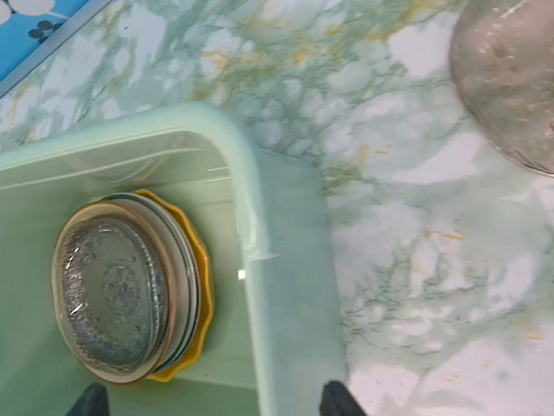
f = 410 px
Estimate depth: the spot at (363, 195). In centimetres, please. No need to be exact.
Roughly 37 centimetres.

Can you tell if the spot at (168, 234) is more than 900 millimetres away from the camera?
No.

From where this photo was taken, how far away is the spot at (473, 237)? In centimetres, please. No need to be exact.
Roughly 34 centimetres.

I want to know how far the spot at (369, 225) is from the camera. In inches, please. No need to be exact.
Roughly 14 inches.

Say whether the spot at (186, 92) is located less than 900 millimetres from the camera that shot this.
Yes.

